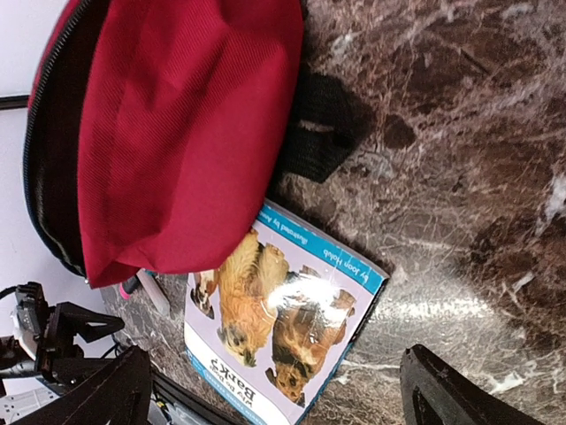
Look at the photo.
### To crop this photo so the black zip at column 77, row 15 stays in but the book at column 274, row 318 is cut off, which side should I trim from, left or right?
right

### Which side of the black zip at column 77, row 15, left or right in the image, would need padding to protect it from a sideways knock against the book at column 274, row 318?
right

